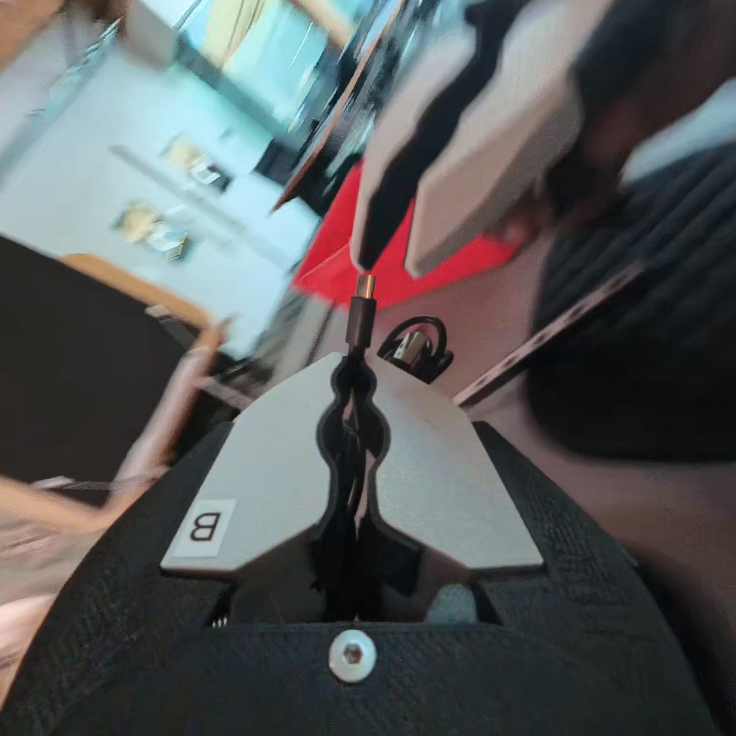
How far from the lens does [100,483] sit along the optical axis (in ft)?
1.57

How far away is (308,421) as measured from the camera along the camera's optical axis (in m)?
0.09

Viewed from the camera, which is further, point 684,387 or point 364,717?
point 684,387

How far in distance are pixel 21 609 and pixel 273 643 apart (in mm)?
2151

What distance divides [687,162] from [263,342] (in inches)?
193.18

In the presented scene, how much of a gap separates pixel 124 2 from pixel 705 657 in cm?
650.6

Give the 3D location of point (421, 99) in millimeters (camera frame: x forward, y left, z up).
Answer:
(133, -17, 87)

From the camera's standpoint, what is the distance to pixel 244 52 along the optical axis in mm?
4867

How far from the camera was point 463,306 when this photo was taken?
359 millimetres

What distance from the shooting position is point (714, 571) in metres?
0.14

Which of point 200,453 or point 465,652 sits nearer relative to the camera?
point 465,652

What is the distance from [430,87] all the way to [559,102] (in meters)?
0.05

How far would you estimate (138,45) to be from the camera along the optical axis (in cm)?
480.0

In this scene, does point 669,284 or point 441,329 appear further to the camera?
point 441,329

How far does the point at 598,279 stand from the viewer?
8.97 inches

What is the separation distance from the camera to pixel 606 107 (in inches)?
4.11

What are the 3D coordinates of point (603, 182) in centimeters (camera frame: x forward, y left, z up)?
(16.2, -9.3, 7.2)
